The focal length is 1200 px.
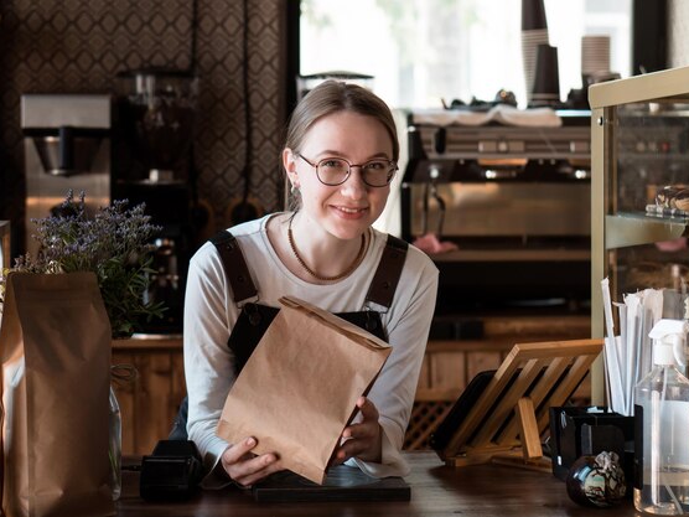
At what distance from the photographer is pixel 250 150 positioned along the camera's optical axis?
15.0 feet

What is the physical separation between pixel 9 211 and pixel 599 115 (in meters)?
2.95

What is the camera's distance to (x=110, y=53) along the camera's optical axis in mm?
4483

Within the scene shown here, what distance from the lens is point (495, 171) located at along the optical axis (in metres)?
4.22

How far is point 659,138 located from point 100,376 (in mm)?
1577

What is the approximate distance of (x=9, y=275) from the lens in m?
1.56

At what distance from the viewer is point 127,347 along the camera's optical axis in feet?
12.8

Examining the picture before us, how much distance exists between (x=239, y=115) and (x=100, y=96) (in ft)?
2.13

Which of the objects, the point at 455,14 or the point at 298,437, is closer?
the point at 298,437

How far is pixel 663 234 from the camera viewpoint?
1.85 m

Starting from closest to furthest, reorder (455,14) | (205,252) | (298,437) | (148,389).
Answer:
1. (298,437)
2. (205,252)
3. (148,389)
4. (455,14)

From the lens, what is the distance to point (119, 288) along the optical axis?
1.73m

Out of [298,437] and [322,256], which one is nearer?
[298,437]

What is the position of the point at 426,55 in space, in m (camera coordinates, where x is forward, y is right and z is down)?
(4.76, 0.33, -0.81)

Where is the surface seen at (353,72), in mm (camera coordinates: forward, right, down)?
(4633, 36, -720)

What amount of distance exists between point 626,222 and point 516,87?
290 centimetres

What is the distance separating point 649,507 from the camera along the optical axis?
66.2 inches

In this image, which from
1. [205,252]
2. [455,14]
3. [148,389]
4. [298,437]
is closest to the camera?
[298,437]

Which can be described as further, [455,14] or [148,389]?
[455,14]

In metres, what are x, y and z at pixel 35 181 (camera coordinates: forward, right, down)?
(4.20, -1.08, -0.27)

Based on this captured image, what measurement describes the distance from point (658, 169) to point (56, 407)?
6.85 ft

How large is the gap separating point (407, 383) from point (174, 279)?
217 centimetres

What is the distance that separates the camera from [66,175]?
415 cm
